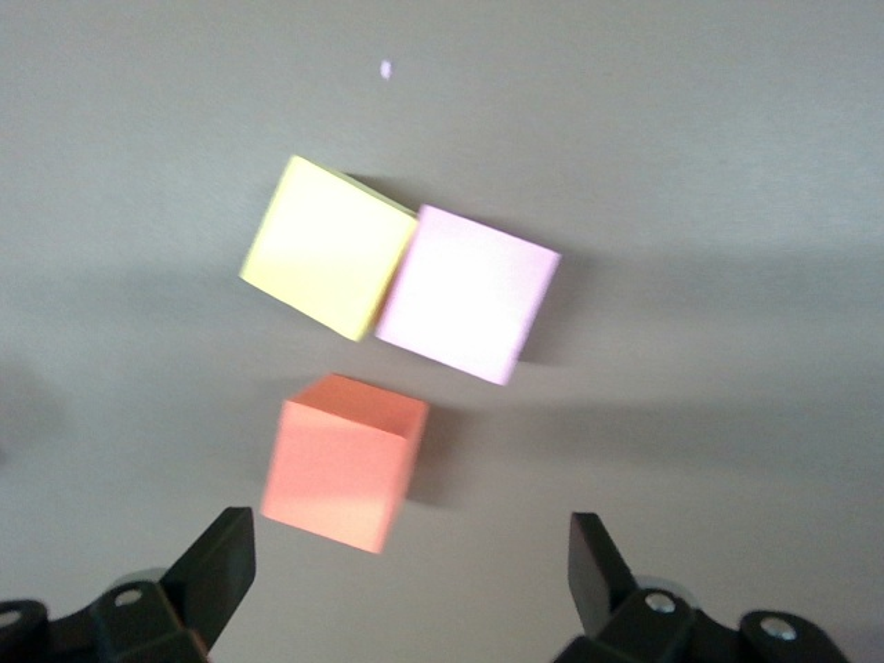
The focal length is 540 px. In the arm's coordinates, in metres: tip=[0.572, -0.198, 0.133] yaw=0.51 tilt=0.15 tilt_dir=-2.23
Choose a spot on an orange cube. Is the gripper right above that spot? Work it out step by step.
Orange cube: at (341, 460)
Going straight down, the gripper lands at: (461, 411)
Error right in the picture ≈ -0.050 m
Error up in the picture ≈ -0.008 m
Picture right, in the arm's axes = (cos(yaw), sin(yaw)) = (cos(0.51), sin(0.51)) = (0.873, 0.488)
Picture up, in the arm's axes = (-sin(yaw), cos(yaw)) = (-0.488, 0.873)
Move = error right × picture right + error up × picture up = -0.050 × (0.873, 0.488) + (-0.008) × (-0.488, 0.873) = (-0.040, -0.031) m
Target = tip + move = (0.572, -0.198) + (-0.040, -0.031) = (0.532, -0.229) m
Distance to move = √((-0.040)² + (-0.031)²) = 0.051 m
Lined up (within 0.02 m)? 0.051 ≥ 0.02, so no
